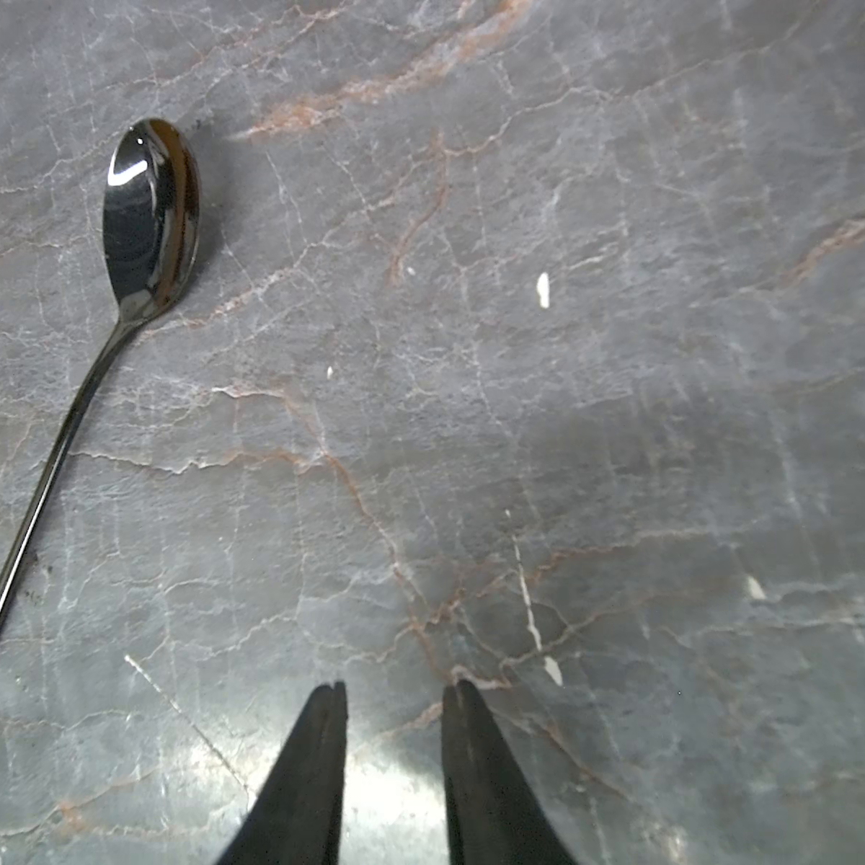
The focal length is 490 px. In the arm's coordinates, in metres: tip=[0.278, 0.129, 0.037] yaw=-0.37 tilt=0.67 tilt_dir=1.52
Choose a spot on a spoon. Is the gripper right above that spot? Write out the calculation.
Spoon: at (155, 187)
Where the gripper would land: (426, 662)
Offset right in the picture: about -0.074 m
Offset up in the picture: about 0.121 m
Picture right, in the arm's axes = (cos(yaw), sin(yaw)) = (cos(-0.37), sin(-0.37)) = (0.932, -0.362)
Picture up, in the arm's axes = (-sin(yaw), cos(yaw)) = (0.362, 0.932)
Move = offset right * picture right + offset up * picture up = -0.074 * (0.932, -0.362) + 0.121 * (0.362, 0.932) = (-0.025, 0.140) m
Target = tip + move = (0.278, 0.129) + (-0.025, 0.140) = (0.253, 0.269) m
Length of the move = sqrt((-0.025)^2 + 0.140^2) = 0.142 m
Lined up (within 0.02 m)? 0.142 >= 0.02, so no
